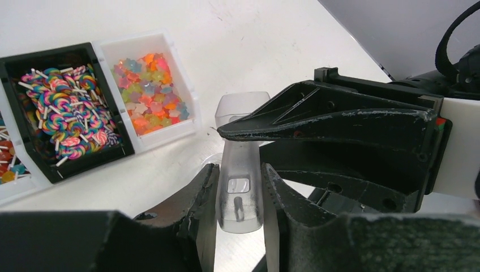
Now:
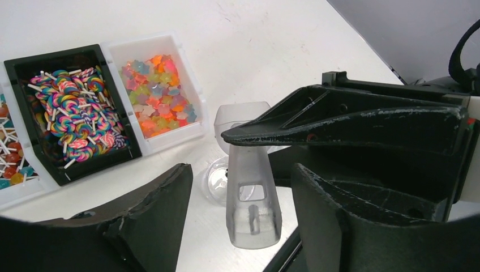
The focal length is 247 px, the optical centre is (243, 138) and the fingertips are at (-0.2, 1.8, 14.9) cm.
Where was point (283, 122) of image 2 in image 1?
[275, 117]
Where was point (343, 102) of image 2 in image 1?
[331, 99]
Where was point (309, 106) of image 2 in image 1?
[299, 103]
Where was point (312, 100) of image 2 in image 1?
[303, 96]
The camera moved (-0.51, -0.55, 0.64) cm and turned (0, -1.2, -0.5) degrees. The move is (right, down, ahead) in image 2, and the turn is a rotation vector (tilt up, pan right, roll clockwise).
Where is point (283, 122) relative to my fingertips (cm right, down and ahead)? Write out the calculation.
In image 1: (275, 117)
Lens distortion: small
Without the rotation = (275, 117) rotated by (0, 1.2, 0.5) degrees = (280, 117)
Shift in y = 117 - 122 = -5 px, too small to triangulate
Estimated depth ≈ 16.3 cm
Right of the camera = (x - centre x) · depth / focal length = (283 - 243) · 16.3 / 247 = 2.6 cm
Down from the camera = (y - centre y) · depth / focal length = (122 - 138) · 16.3 / 247 = -1.1 cm
Offset = (right, down, depth) - fingertips = (2.6, -1.1, 16.3) - (-0.2, 1.8, 14.9) = (2.8, -2.9, 1.4) cm
If I closed now, would that point be between the fingertips? no
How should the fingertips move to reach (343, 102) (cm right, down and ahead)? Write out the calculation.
In image 1: (331, 99)
Lens distortion: small
Without the rotation = (331, 99) rotated by (0, 1.2, 0.5) degrees = (337, 99)
Shift in x = 337 - 343 = -6 px, too small to triangulate
Estimated depth ≈ 16.2 cm
Right of the camera = (x - centre x) · depth / focal length = (343 - 243) · 16.2 / 247 = 6.6 cm
Down from the camera = (y - centre y) · depth / focal length = (102 - 138) · 16.2 / 247 = -2.4 cm
Offset = (right, down, depth) - fingertips = (6.6, -2.4, 16.2) - (-0.2, 1.8, 14.9) = (6.8, -4.2, 1.3) cm
If I closed now, would that point be between the fingertips? no
